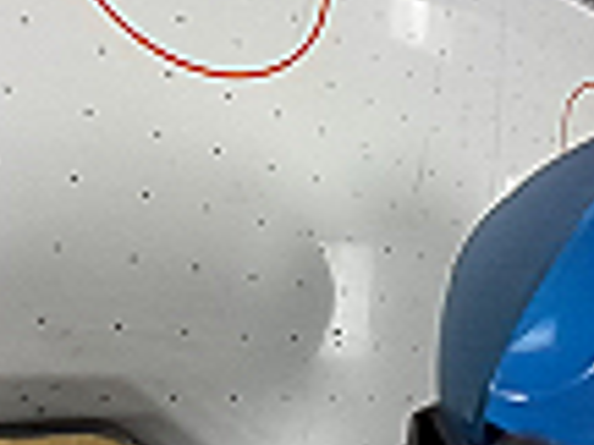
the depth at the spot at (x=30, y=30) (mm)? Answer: The camera is 186 mm from the spot at (x=30, y=30).
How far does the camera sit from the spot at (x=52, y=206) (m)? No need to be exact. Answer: I'd estimate 0.19 m.
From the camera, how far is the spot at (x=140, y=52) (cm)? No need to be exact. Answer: Somewhere near 20 cm.
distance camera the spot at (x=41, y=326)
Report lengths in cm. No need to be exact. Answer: The spot at (x=41, y=326) sits about 19 cm away.
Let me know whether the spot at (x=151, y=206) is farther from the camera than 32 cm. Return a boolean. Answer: False
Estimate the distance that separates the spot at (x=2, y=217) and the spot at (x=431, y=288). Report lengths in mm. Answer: Around 211 mm, point to point.
